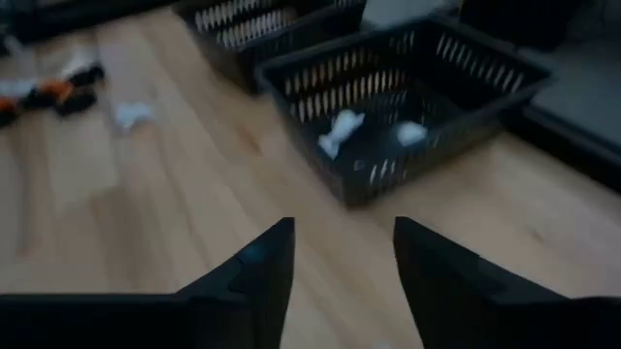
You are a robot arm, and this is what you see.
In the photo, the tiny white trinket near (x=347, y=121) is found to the right of the gripper.
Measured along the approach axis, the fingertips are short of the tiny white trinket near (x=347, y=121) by 13.7 cm.
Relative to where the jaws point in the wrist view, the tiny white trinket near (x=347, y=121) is 1.1 cm up.
